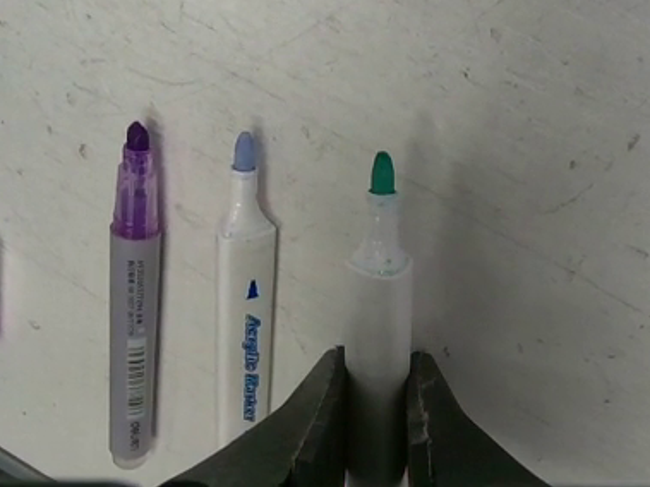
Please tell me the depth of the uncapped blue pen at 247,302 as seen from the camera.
Close to 14.7 centimetres.

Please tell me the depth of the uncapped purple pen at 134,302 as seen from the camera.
Close to 15.9 centimetres.

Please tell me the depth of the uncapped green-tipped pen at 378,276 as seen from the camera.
Close to 12.5 centimetres.

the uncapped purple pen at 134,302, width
About 1.1 centimetres across.

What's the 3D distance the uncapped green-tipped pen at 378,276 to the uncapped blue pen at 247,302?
Around 3.7 centimetres, point to point.

